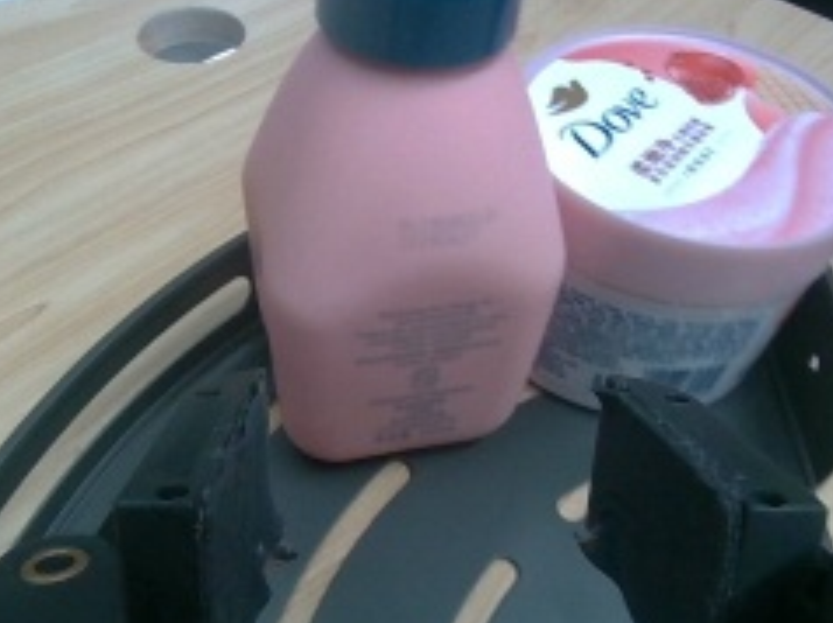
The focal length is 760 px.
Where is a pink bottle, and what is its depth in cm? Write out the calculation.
Position in the image: (407, 243)
Endpoints: (253, 238), (549, 189)
Apparent span = sqrt((549 - 253)^2 + (238 - 189)^2) = 300 px
Real span: about 6.5 cm
Depth = focal length * real span / apparent span = 760 * 6.5 / 300 = 16.5 cm
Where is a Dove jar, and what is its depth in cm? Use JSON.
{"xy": [712, 155], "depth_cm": 19.2}
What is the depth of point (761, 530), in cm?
7.4
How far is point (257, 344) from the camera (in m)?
0.242
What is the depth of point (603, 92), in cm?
20.7
